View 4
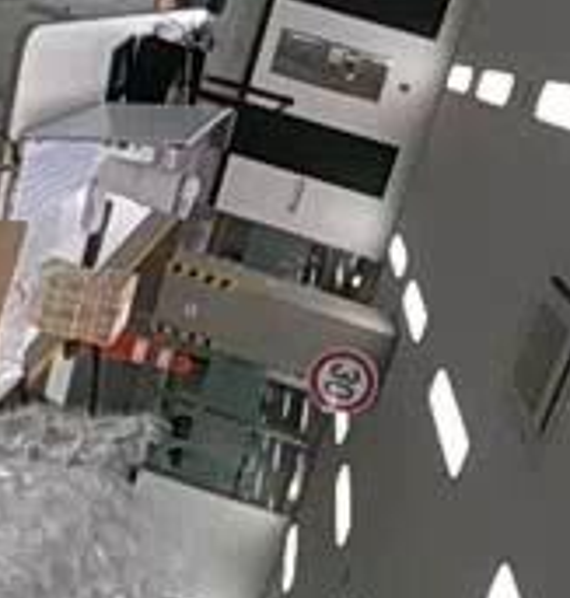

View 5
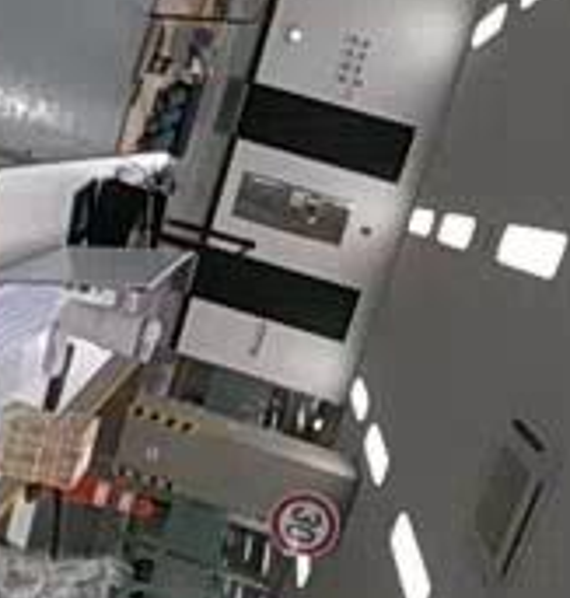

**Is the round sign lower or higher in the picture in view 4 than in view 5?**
Higher.

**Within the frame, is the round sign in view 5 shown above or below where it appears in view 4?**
Below.

